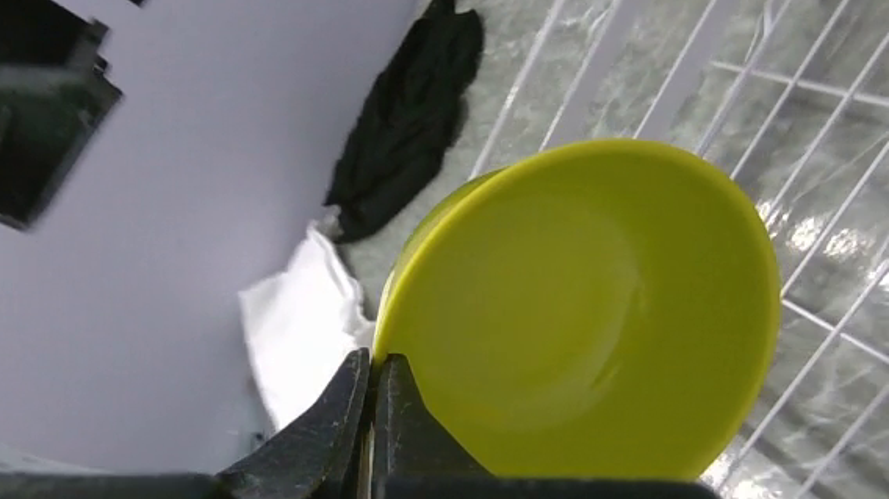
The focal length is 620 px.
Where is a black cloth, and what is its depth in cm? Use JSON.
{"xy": [410, 119], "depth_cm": 59.9}
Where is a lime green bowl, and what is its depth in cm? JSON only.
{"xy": [581, 305], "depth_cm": 18.7}
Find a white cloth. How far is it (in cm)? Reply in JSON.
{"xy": [302, 313], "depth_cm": 75.9}
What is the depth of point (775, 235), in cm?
30.8
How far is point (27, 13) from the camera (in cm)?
26.6
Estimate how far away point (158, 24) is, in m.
0.674
